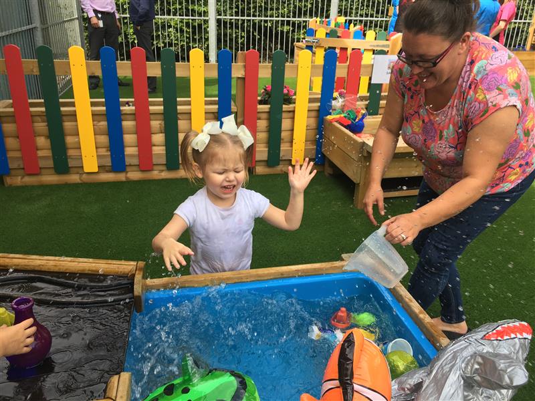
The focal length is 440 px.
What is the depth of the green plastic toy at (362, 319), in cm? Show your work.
Edge pixels: (351, 320), (376, 319)
Actual size: about 13.4 cm
Size in pixels = sqrt((376 - 351)^2 + (320 - 319)^2) = 25 px
Depth = focal length * actual size / size in pixels = 440 * 13.4 / 25 = 235.8 cm
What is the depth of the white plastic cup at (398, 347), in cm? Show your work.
Edge pixels: (384, 348), (412, 349)
Actual size: about 13.3 cm
Size in pixels = sqrt((412 - 384)^2 + (349 - 348)^2) = 28 px
Depth = focal length * actual size / size in pixels = 440 * 13.3 / 28 = 209.0 cm
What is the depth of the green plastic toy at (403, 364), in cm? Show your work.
Edge pixels: (390, 373), (416, 360)
Actual size: about 12.5 cm
Size in pixels = sqrt((416 - 390)^2 + (373 - 360)^2) = 29 px
Depth = focal length * actual size / size in pixels = 440 * 12.5 / 29 = 189.7 cm
